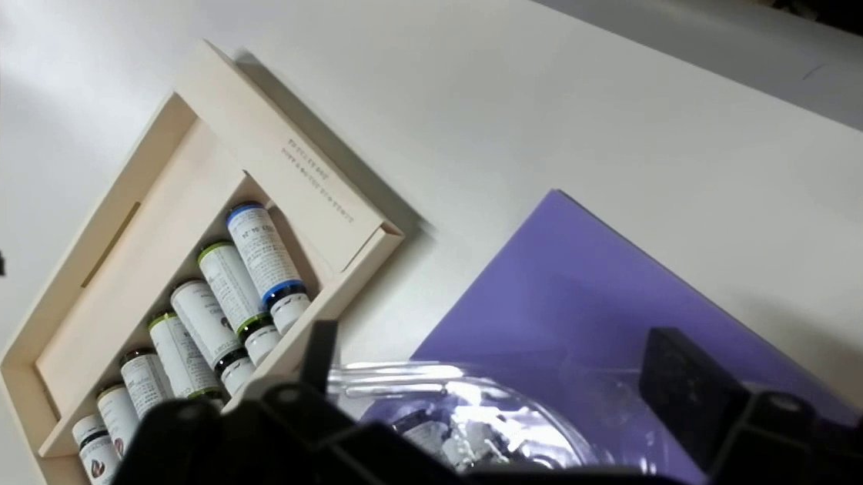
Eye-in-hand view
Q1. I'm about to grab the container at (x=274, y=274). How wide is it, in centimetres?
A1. 2.3 centimetres

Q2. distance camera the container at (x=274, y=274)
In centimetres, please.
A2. 29.8 centimetres

